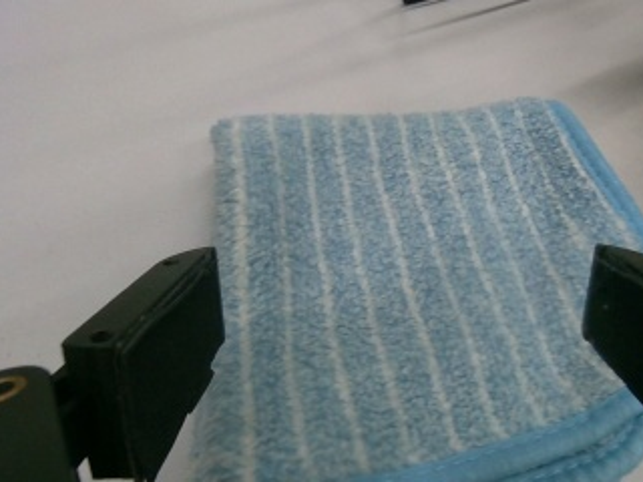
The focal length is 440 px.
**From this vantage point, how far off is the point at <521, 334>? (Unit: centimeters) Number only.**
16

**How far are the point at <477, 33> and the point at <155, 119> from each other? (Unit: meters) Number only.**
0.19

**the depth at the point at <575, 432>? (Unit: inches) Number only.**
5

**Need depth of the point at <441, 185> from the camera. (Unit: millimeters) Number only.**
186

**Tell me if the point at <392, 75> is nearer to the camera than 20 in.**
Yep

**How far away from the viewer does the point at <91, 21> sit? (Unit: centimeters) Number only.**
24

